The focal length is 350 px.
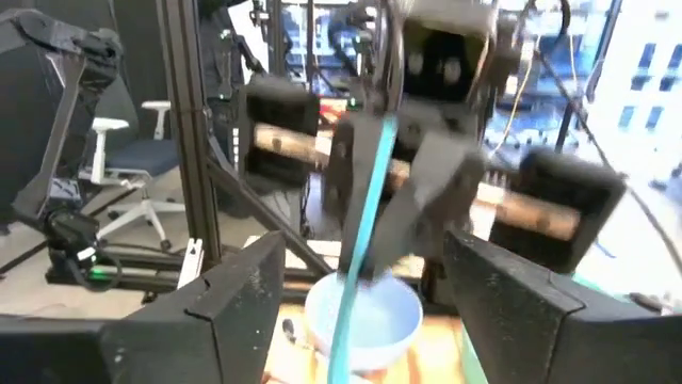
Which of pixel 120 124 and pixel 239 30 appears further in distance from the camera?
pixel 120 124

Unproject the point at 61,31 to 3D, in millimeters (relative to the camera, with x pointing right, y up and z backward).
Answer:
(-430, 243, -531)

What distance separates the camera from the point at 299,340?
475mm

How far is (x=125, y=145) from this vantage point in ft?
7.075

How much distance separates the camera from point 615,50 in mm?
3452

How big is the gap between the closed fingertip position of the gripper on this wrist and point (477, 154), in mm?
70

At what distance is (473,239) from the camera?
0.314 ft

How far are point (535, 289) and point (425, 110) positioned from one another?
128 mm

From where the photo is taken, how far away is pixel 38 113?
2.141 m

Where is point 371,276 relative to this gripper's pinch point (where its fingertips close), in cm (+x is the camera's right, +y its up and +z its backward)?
(0.0, -1.0, -0.5)

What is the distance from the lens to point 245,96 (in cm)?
18.7

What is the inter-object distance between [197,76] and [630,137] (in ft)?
15.451

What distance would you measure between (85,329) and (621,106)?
477.8 centimetres

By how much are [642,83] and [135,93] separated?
470.6 cm

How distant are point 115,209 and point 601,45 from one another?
464.3 cm

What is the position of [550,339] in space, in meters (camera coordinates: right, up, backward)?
(0.038, -0.027, -0.062)

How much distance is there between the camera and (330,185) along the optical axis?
0.582 feet

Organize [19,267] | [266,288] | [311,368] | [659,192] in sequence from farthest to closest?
1. [659,192]
2. [19,267]
3. [311,368]
4. [266,288]

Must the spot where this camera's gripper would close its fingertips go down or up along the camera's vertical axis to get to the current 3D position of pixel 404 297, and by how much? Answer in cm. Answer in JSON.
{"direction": "down", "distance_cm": 13.1}

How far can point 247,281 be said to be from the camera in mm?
74

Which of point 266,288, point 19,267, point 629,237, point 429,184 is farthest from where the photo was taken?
point 629,237

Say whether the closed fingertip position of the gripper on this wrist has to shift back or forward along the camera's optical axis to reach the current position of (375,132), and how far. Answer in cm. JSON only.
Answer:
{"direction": "forward", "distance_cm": 4.6}

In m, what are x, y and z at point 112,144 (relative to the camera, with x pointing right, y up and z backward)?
(-1.326, 0.261, -2.015)

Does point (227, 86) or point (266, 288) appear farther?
point (227, 86)

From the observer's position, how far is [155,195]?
2.622 metres

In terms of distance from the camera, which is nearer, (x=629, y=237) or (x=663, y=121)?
(x=629, y=237)
